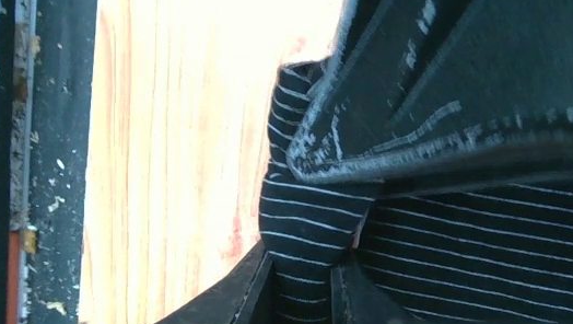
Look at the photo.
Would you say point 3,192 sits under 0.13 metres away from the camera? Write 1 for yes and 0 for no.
0

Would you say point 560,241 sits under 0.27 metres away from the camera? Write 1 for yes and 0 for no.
1

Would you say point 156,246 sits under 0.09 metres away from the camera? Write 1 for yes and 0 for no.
0

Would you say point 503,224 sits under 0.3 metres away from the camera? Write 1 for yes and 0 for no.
1

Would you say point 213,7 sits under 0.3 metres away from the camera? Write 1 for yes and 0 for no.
1

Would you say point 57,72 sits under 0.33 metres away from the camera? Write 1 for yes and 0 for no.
1

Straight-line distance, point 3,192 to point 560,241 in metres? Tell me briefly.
Best guess: 0.208 metres.

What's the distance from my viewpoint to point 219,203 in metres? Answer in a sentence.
That's 0.170 metres.

